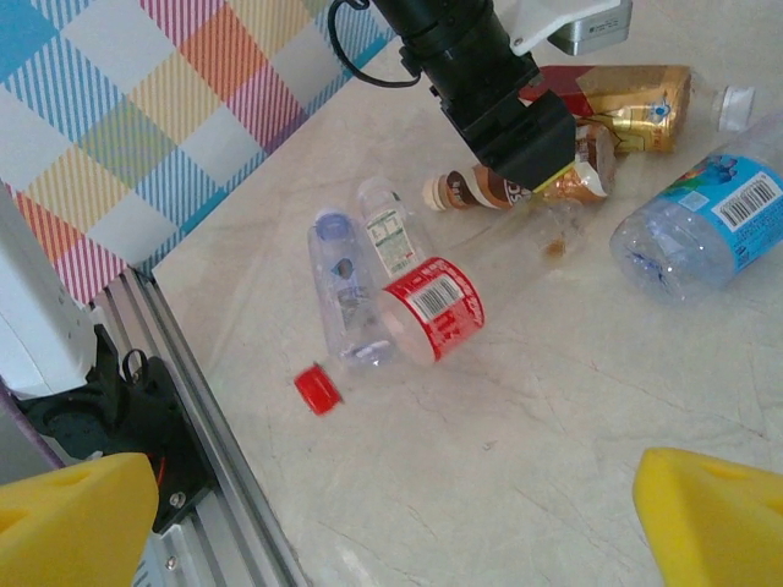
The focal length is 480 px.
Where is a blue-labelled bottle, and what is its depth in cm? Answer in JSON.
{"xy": [686, 243], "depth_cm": 29.0}
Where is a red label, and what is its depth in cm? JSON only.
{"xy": [436, 290], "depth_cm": 30.5}
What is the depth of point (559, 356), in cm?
35.1
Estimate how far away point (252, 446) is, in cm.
43.3
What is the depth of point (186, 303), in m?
0.589
